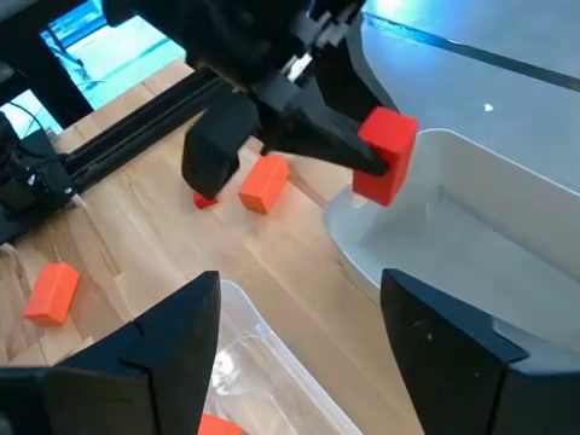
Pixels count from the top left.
- Is the orange-red block at 388,128 on the gripper's right or left side?
- Looks like right.
- What's the depth to the orange-red block at 388,128?
- 23.6 centimeters, roughly.
- From the tips of the fingers, how far is it to the orange block at 47,308?
- Estimated at 37.9 centimeters.
